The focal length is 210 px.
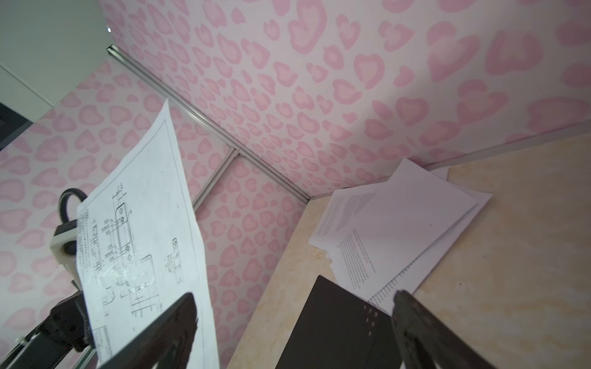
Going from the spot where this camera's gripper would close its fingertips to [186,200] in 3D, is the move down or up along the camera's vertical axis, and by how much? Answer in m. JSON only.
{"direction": "up", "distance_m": 0.041}

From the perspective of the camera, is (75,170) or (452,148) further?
(75,170)

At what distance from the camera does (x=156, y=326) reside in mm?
72

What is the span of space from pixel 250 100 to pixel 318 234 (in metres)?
0.457

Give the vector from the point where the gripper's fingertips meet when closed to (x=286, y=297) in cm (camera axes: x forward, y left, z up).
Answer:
(54.1, 2.3, -27.2)

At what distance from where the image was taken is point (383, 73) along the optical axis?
37.4cm

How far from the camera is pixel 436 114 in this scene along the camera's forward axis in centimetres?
38.1

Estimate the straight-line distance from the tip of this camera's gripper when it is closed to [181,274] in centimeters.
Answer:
8.7

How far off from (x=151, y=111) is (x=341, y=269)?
0.874 meters

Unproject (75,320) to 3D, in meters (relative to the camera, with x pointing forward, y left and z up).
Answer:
(0.255, 0.271, -0.157)

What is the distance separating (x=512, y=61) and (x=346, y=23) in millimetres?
236

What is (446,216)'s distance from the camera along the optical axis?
349 millimetres

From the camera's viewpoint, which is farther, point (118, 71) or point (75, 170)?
point (118, 71)

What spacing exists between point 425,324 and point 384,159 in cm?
51.7

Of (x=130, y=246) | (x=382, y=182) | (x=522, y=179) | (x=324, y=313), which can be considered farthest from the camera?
(x=382, y=182)

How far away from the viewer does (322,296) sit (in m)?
0.498

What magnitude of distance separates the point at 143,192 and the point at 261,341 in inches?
24.49

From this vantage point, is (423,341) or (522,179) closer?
(423,341)

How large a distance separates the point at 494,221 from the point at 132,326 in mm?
438

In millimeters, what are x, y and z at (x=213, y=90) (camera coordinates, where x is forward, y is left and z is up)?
(700, 272, 300)

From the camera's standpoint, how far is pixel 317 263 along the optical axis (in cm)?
60.0

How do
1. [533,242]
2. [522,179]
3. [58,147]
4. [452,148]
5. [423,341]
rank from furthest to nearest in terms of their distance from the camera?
[58,147], [452,148], [522,179], [533,242], [423,341]

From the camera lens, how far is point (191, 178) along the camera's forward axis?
833 mm

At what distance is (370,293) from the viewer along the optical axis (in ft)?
1.287

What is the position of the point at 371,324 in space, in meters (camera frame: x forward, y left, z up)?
(0.353, -0.133, -0.223)

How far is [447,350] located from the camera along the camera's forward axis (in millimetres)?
62

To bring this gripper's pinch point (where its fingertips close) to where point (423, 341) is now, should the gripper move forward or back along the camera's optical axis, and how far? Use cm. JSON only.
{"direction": "back", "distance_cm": 2.2}
